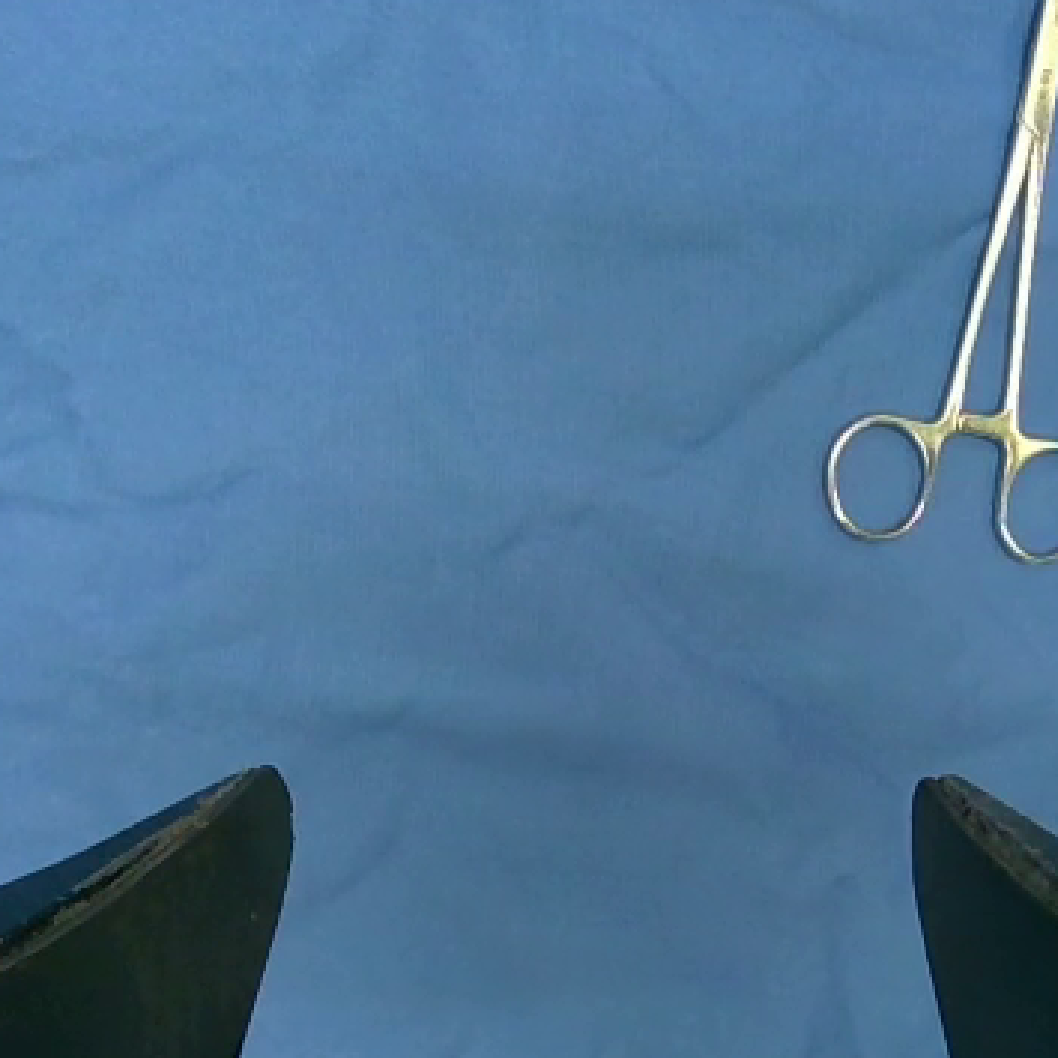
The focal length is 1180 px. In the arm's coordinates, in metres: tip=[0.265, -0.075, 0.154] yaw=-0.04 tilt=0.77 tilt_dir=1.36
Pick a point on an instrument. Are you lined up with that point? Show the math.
Instrument: pixel (1023, 177)
Where the gripper would land if it went straight down: (538, 659)
Offset right in the image ≈ 0.114 m
Offset up in the image ≈ 0.116 m
Image right, in the arm's axes = (cos(yaw), sin(yaw)) = (cos(-0.04), sin(-0.04)) = (0.999, -0.040)
Image up, in the arm's axes = (-sin(yaw), cos(yaw)) = (0.040, 0.999)
Move = offset right × image right + offset up × image up = 0.114 × (0.999, -0.040) + 0.116 × (0.040, 0.999) = (0.119, 0.111) m
Target = tip + move = (0.265, -0.075) + (0.119, 0.111) = (0.384, 0.036) m
Length of the move = √(0.119² + 0.111²) = 0.163 m
Lined up (within 0.02 m)? 0.163 ≥ 0.02, so no
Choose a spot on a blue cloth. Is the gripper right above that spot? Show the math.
Blue cloth: pixel (312, 357)
Where the gripper would land if it went straight down: (538, 659)
Offset right in the image ≈ -0.051 m
Offset up in the image ≈ 0.069 m
Image right, in the arm's axes = (cos(yaw), sin(yaw)) = (cos(-0.04), sin(-0.04)) = (0.999, -0.040)
Image up, in the arm's axes = (-sin(yaw), cos(yaw)) = (0.040, 0.999)
Move = offset right × image right + offset up × image up = -0.051 × (0.999, -0.040) + 0.069 × (0.040, 0.999) = (-0.048, 0.071) m
Target = tip + move = (0.265, -0.075) + (-0.048, 0.071) = (0.217, -0.004) m
Length of the move = √((-0.048)² + 0.071²) = 0.086 m
Lined up (within 0.02 m)? 0.086 ≥ 0.02, so no
